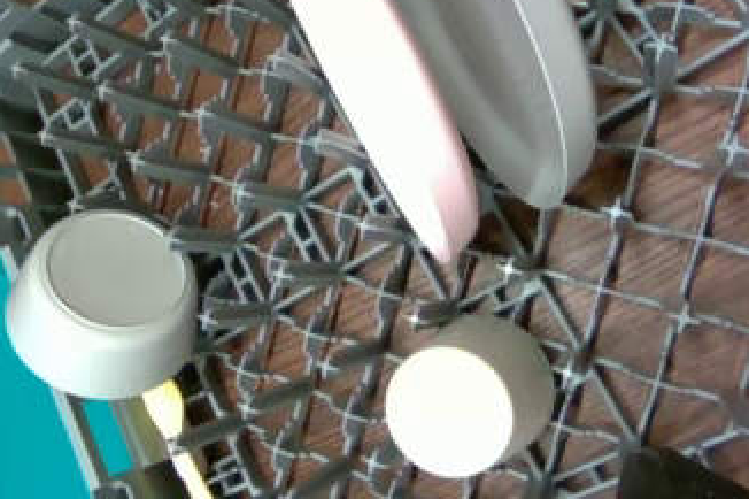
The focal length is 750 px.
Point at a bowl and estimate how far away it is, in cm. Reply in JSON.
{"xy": [102, 297], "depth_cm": 42.0}
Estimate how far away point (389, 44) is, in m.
0.270
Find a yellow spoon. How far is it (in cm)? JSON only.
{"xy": [164, 398], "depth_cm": 47.2}
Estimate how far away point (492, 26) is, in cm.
34.0
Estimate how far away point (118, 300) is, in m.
0.422
